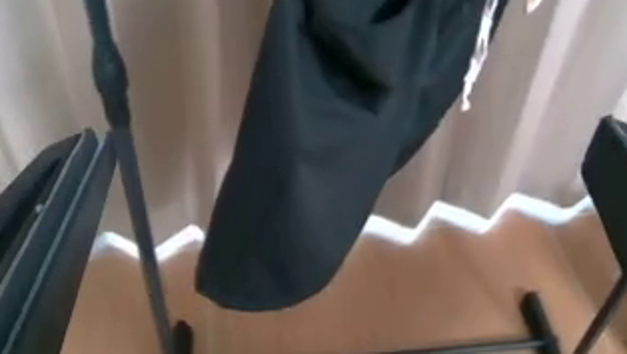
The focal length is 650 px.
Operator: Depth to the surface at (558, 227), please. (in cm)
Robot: Around 156.7 cm.
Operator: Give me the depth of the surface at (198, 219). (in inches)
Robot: Around 55.4 in.
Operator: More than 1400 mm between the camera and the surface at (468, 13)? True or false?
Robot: False.
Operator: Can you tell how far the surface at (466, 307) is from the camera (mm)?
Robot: Around 1403 mm.
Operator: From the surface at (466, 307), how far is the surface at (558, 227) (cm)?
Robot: Around 34.2 cm.
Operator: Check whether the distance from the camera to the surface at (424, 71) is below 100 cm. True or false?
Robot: True.
